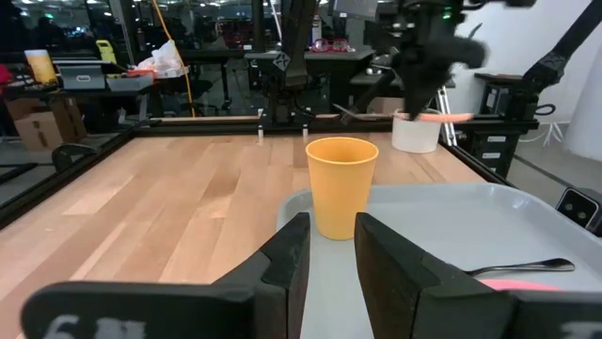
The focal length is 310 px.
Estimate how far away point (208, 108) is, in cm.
329.5
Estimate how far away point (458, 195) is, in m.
0.47
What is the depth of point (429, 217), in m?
0.43
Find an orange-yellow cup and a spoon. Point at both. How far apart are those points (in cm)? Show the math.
Orange-yellow cup: pixel (337, 196), depth: about 35.0 cm
Spoon: pixel (555, 265), depth: about 33.9 cm
Gap in the image plane: about 25.7 cm
Depth gap = 35.0 - 33.9 = 1.1 cm
Distance = sqrt(gap in the image plane^2 + depth gap^2) = sqrt(25.7^2 + 1.1^2) = 25.7 cm
